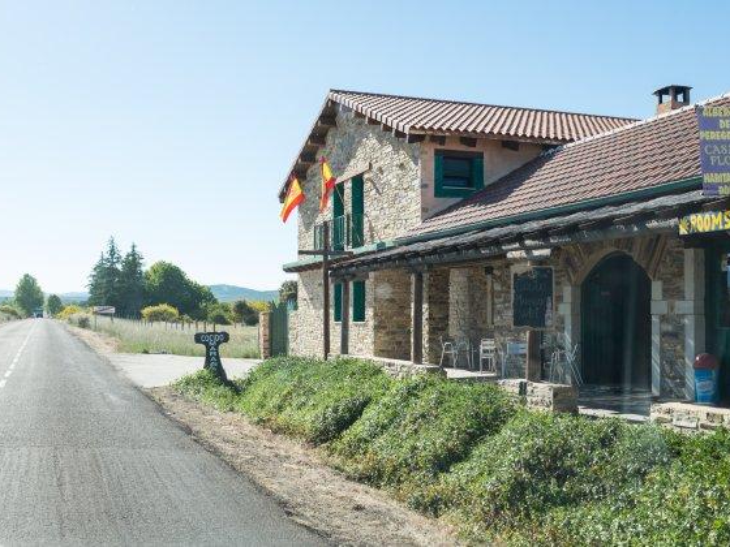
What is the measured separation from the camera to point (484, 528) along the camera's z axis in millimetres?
7404

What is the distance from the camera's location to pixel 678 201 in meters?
8.85

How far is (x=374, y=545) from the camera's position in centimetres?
674

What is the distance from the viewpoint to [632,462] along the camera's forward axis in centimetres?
726

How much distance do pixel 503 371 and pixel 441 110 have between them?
8.27m

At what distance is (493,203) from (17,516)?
450 inches

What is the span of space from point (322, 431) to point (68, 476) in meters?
4.21

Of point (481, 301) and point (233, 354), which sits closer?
point (481, 301)

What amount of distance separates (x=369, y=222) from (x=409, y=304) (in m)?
2.64

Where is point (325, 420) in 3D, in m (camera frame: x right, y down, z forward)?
(-0.61, 2.23, 12.17)

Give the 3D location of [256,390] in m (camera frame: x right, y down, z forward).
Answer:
(-2.27, 2.43, 16.66)

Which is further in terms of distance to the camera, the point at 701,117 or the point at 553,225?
the point at 553,225

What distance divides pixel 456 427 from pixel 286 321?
19.6m

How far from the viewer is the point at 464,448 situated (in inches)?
362

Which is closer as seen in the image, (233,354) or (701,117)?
(701,117)

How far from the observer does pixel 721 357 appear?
1071 cm

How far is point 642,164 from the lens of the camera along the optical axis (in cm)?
1279

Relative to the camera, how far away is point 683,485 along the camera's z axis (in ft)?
21.0

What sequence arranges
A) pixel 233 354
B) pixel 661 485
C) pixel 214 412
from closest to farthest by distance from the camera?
pixel 661 485
pixel 214 412
pixel 233 354

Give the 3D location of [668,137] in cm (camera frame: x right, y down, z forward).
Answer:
(513, -230, 1354)

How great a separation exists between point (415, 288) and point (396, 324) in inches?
217

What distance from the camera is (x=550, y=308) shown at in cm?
1029

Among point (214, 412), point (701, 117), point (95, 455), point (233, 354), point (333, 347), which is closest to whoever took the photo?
point (701, 117)
